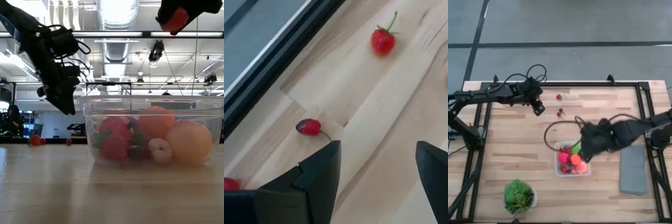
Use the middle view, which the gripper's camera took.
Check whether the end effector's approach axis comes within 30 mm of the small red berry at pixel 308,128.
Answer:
No.
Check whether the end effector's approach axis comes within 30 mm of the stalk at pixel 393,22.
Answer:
No.
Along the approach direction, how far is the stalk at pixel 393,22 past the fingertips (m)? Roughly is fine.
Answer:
Roughly 0.15 m.
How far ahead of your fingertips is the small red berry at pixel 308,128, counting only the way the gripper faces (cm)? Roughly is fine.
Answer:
Roughly 8 cm.
